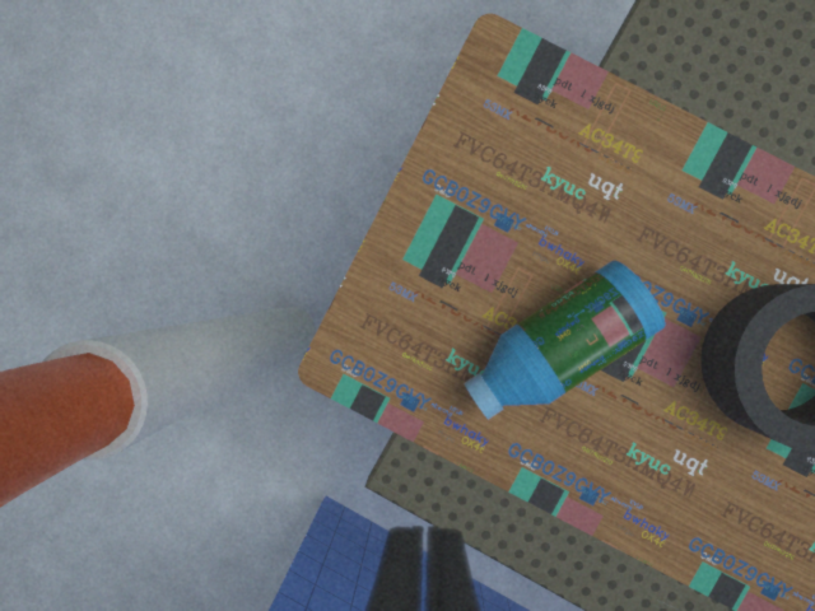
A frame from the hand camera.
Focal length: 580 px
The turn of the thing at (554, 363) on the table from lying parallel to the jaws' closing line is 36°.
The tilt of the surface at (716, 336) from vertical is 0°.
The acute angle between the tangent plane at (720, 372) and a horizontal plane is 90°.
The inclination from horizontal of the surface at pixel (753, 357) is 0°.
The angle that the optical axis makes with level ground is 87°.
